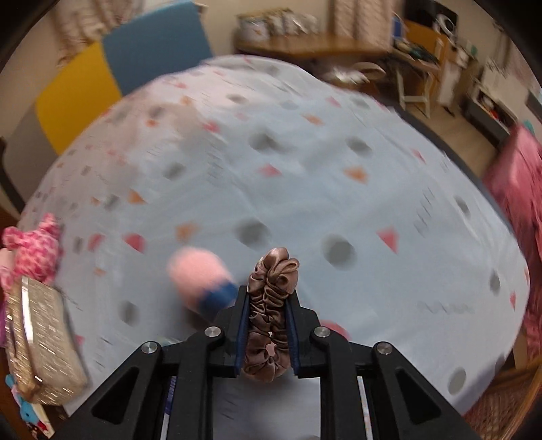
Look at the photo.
the brown satin scrunchie at pixel (x=271, y=305) camera range = 0.11 m
the white cloth at pixel (x=305, y=190) camera range = 0.24 m
the point at (x=427, y=214) camera range = 0.21 m
the point at (x=210, y=167) camera range = 0.28 m
the point at (x=297, y=136) camera range = 0.28 m
the point at (x=333, y=350) camera range = 0.06 m
